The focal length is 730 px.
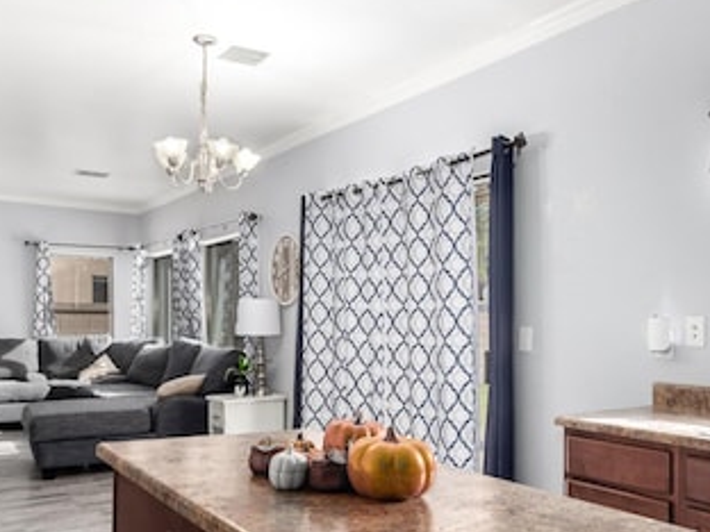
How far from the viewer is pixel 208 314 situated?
24.2 ft

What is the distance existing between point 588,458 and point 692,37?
164 centimetres

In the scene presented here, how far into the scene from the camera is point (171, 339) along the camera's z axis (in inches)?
309

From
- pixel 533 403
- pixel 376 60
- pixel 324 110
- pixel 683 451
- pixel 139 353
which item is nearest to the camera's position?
pixel 683 451

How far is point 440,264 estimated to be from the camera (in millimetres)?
3884

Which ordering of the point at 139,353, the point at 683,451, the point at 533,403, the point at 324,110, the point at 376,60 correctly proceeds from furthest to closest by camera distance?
the point at 139,353 → the point at 324,110 → the point at 376,60 → the point at 533,403 → the point at 683,451

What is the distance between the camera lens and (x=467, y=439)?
365 centimetres

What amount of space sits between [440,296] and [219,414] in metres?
2.38

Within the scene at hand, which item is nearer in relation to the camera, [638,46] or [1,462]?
[638,46]

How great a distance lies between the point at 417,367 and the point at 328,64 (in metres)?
1.74

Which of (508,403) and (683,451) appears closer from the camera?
(683,451)

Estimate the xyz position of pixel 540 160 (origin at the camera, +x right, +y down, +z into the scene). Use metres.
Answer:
(0.87, -0.49, 3.47)

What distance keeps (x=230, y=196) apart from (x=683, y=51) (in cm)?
444

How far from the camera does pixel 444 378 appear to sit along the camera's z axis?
3.80m

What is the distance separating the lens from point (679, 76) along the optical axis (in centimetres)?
289

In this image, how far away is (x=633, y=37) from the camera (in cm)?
308

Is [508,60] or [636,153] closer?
[636,153]

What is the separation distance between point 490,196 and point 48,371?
6194 mm

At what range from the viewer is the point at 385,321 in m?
4.31

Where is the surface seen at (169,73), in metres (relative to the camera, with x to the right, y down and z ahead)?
(-1.07, -1.10, 4.28)

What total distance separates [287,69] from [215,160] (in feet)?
2.52

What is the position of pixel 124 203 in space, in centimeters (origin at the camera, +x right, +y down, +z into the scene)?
(-280, -74, 889)

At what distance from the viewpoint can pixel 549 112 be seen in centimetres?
344
